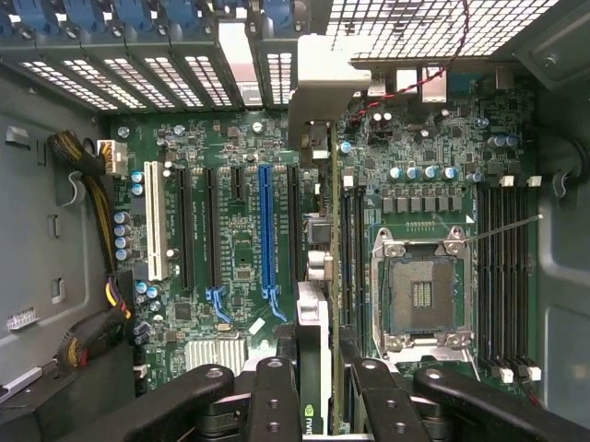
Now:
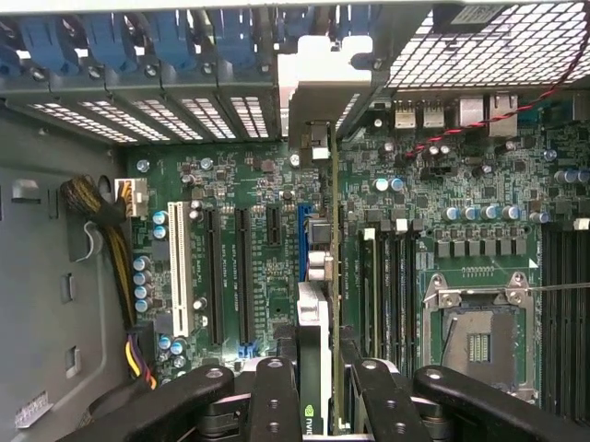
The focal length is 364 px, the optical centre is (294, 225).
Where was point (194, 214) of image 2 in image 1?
[168, 172]
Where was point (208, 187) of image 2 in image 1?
[181, 151]
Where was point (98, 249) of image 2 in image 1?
[81, 196]
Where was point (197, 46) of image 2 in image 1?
[153, 12]
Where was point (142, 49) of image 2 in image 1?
[109, 14]
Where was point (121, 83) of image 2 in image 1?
[93, 42]
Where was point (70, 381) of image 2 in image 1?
[55, 306]
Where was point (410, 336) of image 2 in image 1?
[359, 283]
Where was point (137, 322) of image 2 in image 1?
[117, 269]
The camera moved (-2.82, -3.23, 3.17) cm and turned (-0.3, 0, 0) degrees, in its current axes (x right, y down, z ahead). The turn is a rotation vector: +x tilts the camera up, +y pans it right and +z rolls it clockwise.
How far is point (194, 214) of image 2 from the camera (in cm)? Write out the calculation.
Match in image 1: (168, 172)
Lens distortion: small
With the camera's turn undone = (168, 172) rotated by (0.3, 0, 0) degrees = (168, 170)
Parallax in y = 170 − 214 = -44 px
Pixels from centre = 170 − 225 = -55 px
Depth = (focal length × move down − pixels from centre × move ahead) / parallax = (364 × (-3.23) − (-55) × 3.17) / (-44) = (-1175.72 − (-174.35)) / (-44) = -1001.37 / (-44) = 22.8 cm
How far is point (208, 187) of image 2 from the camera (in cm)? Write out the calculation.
Match in image 1: (181, 151)
Lens distortion: small
With the camera's turn undone = (181, 151) rotated by (0.3, 0, 0) degrees = (181, 149)
Parallax in y = 149 − 187 = -38 px
Pixels from centre = 149 − 225 = -76 px
Depth = (focal length × move down − pixels from centre × move ahead) / parallax = (364 × (-3.23) − (-76) × 3.17) / (-38) = (-1175.72 − (-240.92)) / (-38) = -934.8 / (-38) = 24.6 cm
